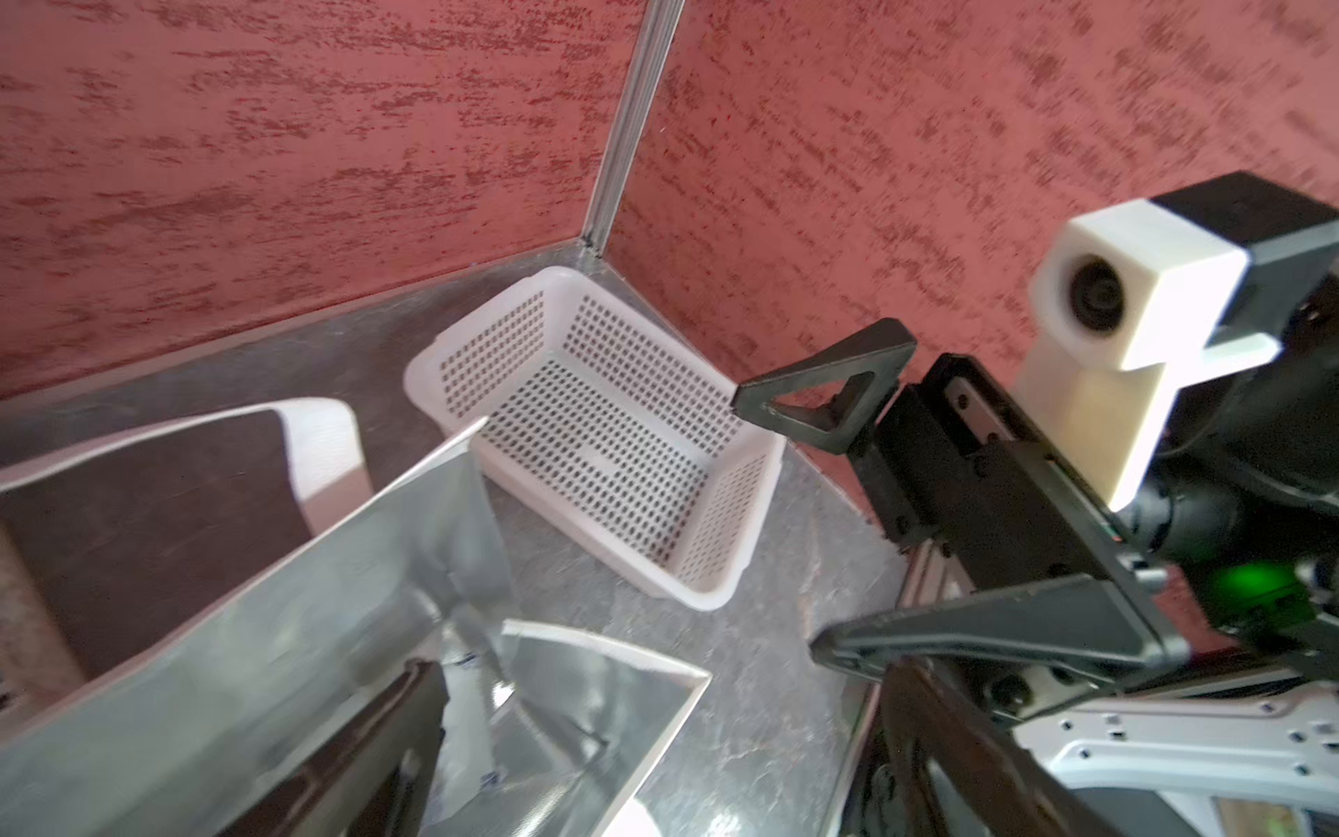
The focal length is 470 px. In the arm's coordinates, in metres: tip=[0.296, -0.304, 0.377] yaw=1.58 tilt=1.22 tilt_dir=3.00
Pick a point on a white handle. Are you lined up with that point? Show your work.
White handle: at (337, 466)
Spot straight below the gripper: (481, 804)
Gap right in the image: about -0.098 m
Gap up in the image: about 0.078 m
Image right, in the arm's axes = (cos(yaw), sin(yaw)) = (cos(1.58), sin(1.58)) = (-0.009, 1.000)
Image up, in the arm's axes = (-sin(yaw), cos(yaw)) = (-1.000, -0.009)
Move = gap right * image right + gap up * image up = -0.098 * (-0.009, 1.000) + 0.078 * (-1.000, -0.009) = (-0.077, -0.099) m
New position = tip + move = (0.296, -0.304) + (-0.077, -0.099) = (0.219, -0.403) m
Length of the move = sqrt((-0.077)^2 + (-0.099)^2) = 0.125 m
Lined up (within 0.02 m)? 0.125 >= 0.02, so no
